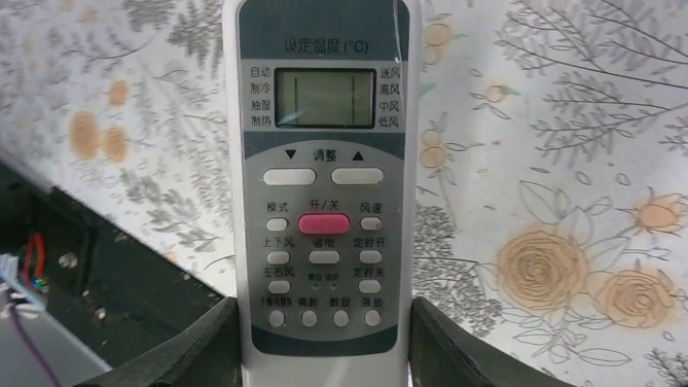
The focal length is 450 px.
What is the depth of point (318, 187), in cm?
12.5
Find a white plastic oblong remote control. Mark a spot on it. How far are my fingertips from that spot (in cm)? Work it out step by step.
Where the fingertips would meet: at (325, 306), depth ~ 14.9 cm
White plastic oblong remote control: at (322, 56), depth ~ 11.7 cm
Forward = object depth - fingertip depth = 11.7 - 14.9 = -3.2 cm
Right of the fingertips ~ -0.1 cm
Down from the fingertips ~ -7.0 cm
Total distance = sqrt(forward**2 + right**2 + down**2) = sqrt((-3.2)**2 + (-0.1)**2 + (-7.0)**2) = 7.7 cm
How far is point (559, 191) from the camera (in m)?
0.21
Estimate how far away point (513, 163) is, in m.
0.21
